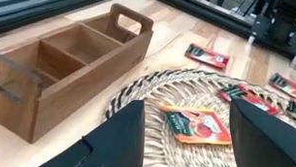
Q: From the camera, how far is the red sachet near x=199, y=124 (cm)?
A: 37.1 cm
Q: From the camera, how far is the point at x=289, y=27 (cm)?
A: 67.8 cm
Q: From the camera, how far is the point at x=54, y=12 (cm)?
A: 51.6 cm
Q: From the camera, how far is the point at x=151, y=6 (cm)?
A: 71.8 cm
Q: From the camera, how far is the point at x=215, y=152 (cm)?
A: 34.6 cm
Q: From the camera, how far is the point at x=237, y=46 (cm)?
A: 66.6 cm
